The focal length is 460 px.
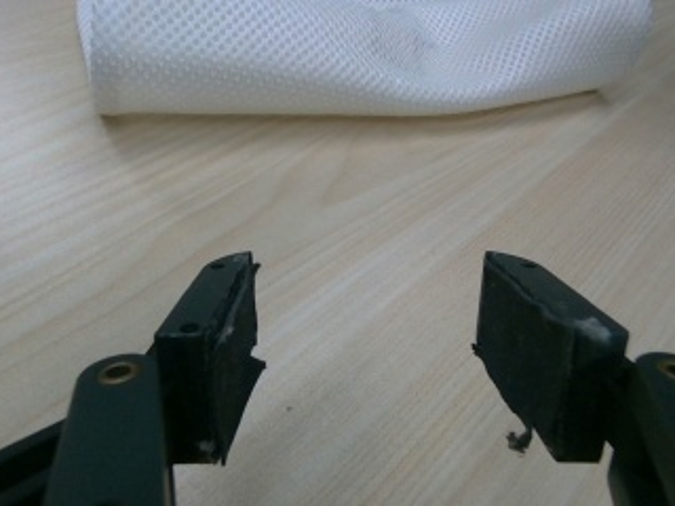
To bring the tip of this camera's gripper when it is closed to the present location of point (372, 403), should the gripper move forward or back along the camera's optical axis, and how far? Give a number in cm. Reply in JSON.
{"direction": "forward", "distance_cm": 3.3}

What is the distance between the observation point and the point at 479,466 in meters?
0.14

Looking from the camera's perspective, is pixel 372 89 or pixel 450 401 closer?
pixel 450 401

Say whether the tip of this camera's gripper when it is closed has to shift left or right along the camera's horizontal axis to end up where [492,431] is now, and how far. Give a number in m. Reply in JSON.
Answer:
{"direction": "right", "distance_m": 0.042}

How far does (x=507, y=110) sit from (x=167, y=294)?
21.4 cm

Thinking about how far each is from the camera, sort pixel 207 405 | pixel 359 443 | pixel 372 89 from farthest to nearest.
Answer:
pixel 372 89
pixel 359 443
pixel 207 405

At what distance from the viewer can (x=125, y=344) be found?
14.6cm

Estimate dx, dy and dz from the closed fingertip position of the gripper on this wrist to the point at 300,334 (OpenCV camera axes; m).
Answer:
(-0.021, 0.020, 0.044)

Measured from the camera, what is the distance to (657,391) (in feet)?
0.20

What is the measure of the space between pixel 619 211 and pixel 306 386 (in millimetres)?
176

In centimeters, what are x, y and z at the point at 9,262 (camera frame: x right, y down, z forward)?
(-11.5, 0.3, 15.7)

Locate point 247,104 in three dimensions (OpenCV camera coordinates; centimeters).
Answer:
(-4.1, -6.9, 21.0)

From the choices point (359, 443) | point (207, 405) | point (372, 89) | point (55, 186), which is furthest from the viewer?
point (372, 89)

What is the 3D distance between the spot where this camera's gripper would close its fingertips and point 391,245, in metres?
0.08

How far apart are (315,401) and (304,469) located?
0.066ft

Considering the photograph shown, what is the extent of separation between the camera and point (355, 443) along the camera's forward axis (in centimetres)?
13.8

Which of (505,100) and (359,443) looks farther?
(505,100)

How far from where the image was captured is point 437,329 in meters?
0.17

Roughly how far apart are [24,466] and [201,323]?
0.099 feet

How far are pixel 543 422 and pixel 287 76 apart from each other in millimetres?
178

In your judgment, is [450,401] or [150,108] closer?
[450,401]

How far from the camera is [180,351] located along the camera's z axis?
6.9 cm

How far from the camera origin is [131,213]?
0.586ft

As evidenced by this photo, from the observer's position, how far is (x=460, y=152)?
9.24 inches

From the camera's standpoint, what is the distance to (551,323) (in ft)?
0.24

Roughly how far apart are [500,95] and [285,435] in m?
0.21

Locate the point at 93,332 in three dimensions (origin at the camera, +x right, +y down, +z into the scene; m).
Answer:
(-0.079, 0.026, 0.147)
